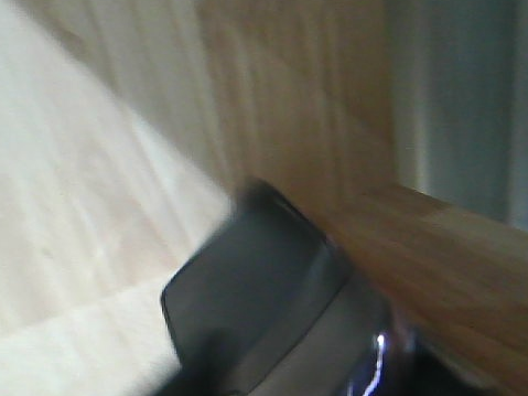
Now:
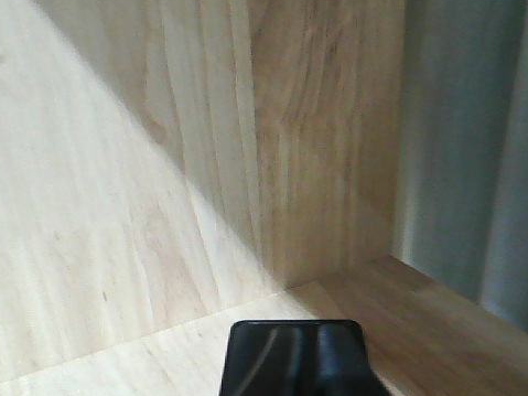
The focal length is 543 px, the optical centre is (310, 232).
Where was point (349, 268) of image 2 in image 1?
[347, 202]
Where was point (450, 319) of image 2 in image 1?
[466, 242]
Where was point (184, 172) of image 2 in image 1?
[118, 94]
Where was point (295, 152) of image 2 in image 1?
[258, 62]
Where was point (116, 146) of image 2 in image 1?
[22, 64]
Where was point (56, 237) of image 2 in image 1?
out of view
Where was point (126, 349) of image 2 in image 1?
[84, 312]
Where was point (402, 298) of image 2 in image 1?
[409, 226]
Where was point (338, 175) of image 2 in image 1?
[317, 89]
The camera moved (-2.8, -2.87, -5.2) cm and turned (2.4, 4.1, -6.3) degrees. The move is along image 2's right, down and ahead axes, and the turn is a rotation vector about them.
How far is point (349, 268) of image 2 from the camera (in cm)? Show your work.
Match in image 1: (347, 202)
Lens distortion: small
With the camera's turn undone = (347, 202) rotated by (-2.4, -4.1, 6.3) degrees = (310, 227)
Disparity in y = 227 - 268 = -41 px
Pixels from centre = 227 - 232 = -5 px
Depth = (focal length * move down - pixels from centre * move ahead) / disparity = (543 * (-2.87) - (-5) * (-5.2)) / (-41) = (-1558.41 - 26) / (-41) = -1584.41 / (-41) = 38.6 cm
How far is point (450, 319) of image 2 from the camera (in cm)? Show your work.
Match in image 1: (466, 242)
Lens distortion: small
With the camera's turn undone = (466, 242) rotated by (-2.4, -4.1, 6.3) degrees = (422, 279)
Disparity in y = 279 - 319 = -40 px
Pixels from centre = 279 - 232 = 47 px
Depth = (focal length * move down - pixels from centre * move ahead) / disparity = (543 * (-2.87) - 47 * (-5.2)) / (-40) = (-1558.41 - (-244.4)) / (-40) = -1314.01 / (-40) = 32.9 cm
